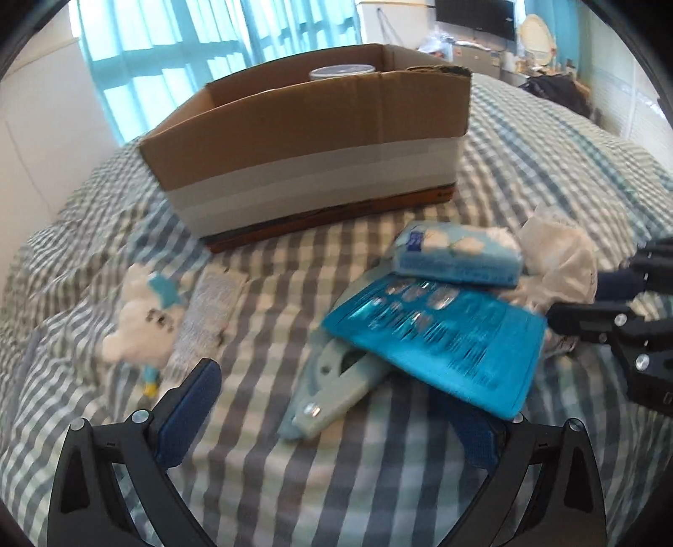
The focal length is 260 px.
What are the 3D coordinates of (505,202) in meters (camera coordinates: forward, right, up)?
(0.168, 0.148, 0.071)

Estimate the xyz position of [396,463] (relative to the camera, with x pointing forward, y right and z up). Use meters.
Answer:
(0.082, 0.027, -0.069)

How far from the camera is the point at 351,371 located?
10.1cm

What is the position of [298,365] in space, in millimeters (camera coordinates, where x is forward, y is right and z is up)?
(118, -13, -37)

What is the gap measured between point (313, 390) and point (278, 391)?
1.8cm

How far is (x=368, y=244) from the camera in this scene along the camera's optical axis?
0.546 ft

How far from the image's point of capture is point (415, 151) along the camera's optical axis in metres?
0.140

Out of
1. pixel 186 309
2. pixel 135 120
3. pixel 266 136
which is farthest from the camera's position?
pixel 135 120

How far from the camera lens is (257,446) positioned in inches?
3.64

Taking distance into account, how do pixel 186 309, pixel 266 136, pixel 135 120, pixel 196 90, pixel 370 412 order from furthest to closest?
pixel 196 90
pixel 135 120
pixel 186 309
pixel 266 136
pixel 370 412

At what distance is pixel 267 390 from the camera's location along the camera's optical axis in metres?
0.111

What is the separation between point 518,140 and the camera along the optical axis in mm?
196

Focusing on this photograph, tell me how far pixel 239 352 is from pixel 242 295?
0.043 m

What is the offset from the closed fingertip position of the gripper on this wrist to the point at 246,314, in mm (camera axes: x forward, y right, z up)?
(20, -48, 19)

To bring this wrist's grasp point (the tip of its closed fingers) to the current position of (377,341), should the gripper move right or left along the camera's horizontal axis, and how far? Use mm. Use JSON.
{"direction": "right", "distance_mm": 20}

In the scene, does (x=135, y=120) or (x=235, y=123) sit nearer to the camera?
(x=235, y=123)

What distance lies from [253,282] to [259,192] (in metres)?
0.059

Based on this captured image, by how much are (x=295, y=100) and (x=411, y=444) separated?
0.166m

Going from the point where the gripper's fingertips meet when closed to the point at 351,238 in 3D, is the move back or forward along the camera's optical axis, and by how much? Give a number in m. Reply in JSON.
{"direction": "forward", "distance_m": 0.041}

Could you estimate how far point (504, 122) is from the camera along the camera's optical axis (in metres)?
0.223

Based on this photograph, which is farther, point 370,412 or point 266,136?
point 266,136

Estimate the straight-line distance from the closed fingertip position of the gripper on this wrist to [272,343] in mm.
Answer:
29

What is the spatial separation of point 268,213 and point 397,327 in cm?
11.6

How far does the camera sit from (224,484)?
81 mm

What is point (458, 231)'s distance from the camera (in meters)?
0.131

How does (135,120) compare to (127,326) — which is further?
(135,120)

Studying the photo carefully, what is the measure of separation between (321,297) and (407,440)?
0.297ft
